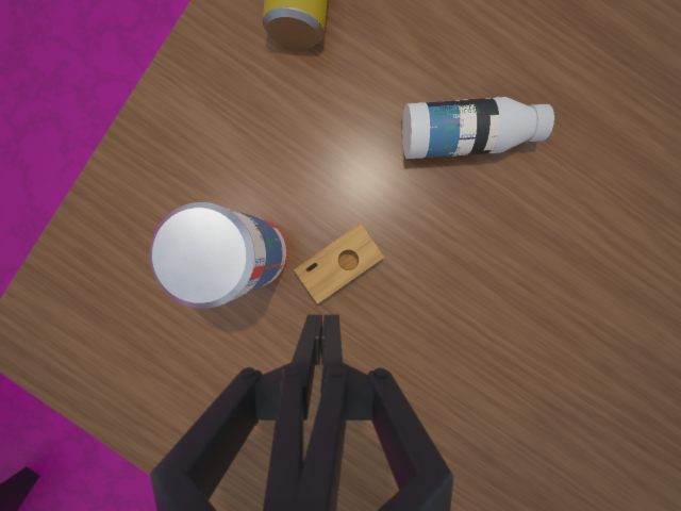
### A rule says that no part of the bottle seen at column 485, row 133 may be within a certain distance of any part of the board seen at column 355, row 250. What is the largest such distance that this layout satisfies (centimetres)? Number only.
7

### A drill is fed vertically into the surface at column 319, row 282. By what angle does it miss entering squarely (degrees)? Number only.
0

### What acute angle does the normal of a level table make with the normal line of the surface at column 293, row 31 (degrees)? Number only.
90

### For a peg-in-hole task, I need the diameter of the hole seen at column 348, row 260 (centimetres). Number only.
2

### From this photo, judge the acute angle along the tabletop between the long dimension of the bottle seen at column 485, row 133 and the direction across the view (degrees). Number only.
3

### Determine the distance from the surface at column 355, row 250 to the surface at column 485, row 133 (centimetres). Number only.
14

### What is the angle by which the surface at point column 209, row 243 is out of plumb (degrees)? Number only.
90

